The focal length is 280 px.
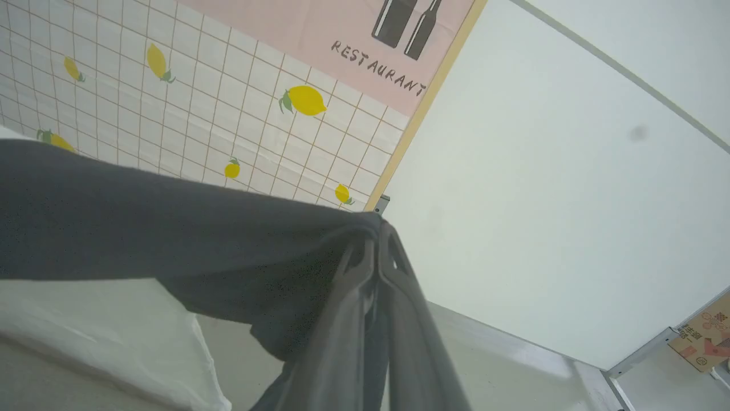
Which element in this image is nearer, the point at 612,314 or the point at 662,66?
the point at 662,66

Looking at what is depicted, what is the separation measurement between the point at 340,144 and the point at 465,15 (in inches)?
10.71

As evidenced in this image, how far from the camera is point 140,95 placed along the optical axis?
49.8cm

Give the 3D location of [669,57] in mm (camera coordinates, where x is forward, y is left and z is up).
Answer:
(519, -607, 292)

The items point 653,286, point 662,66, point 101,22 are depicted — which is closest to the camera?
point 101,22

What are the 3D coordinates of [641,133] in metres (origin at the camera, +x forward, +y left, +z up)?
(0.587, -0.604, 0.156)

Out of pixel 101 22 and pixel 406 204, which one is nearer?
pixel 101 22

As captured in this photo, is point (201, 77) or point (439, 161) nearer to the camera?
point (201, 77)

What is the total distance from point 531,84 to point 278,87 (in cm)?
49.8

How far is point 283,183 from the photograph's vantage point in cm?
54.6

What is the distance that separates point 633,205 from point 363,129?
691 millimetres

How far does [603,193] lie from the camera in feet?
2.14

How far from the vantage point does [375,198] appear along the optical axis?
1.775 feet

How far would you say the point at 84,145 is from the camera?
556 millimetres

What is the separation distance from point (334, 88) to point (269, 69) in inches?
4.40

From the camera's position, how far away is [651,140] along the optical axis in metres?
0.59

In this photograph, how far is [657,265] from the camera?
72.2 cm

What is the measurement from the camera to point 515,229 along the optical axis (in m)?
0.71

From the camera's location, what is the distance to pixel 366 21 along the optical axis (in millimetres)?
416

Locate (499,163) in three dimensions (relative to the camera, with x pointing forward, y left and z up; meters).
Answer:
(0.644, -0.311, 0.095)

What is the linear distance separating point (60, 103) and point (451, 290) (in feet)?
3.32

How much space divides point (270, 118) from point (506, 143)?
50.0cm

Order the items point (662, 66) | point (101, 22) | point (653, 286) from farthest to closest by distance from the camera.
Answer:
point (653, 286) → point (662, 66) → point (101, 22)
